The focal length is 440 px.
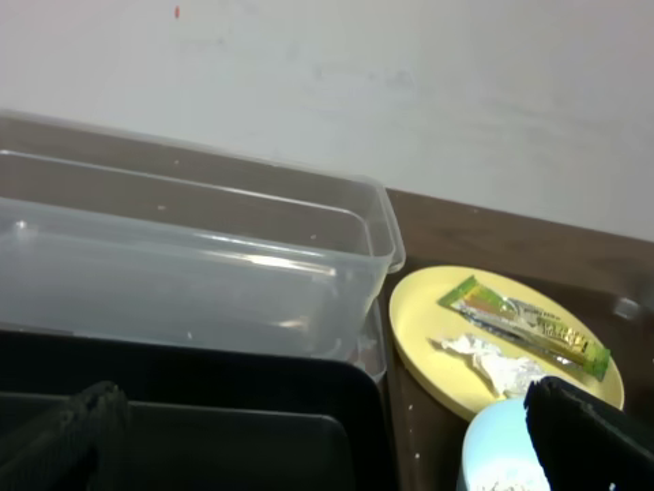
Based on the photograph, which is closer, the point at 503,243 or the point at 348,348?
the point at 348,348

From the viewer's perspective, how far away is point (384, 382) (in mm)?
316

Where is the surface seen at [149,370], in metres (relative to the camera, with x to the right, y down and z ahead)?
(-0.105, 0.073, 0.259)

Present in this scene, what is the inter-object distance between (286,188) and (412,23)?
286 mm

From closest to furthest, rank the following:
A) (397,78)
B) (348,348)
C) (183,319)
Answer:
(183,319)
(348,348)
(397,78)

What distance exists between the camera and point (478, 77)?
0.544 m

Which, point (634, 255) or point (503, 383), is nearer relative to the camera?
point (503, 383)

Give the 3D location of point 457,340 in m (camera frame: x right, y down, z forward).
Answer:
(0.107, 0.078, 0.362)

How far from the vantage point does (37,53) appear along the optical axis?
54.4 cm

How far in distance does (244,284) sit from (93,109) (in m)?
0.444

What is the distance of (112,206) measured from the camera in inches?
15.58

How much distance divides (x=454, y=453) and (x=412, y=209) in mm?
347

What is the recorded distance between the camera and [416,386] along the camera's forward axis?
32.0 centimetres

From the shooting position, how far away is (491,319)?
384 millimetres

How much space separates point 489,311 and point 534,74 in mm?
324

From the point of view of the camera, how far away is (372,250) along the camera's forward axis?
314 mm

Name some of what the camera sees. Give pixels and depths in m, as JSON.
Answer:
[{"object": "tub", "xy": [145, 246], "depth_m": 0.254}]

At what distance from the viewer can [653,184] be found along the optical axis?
0.608 meters
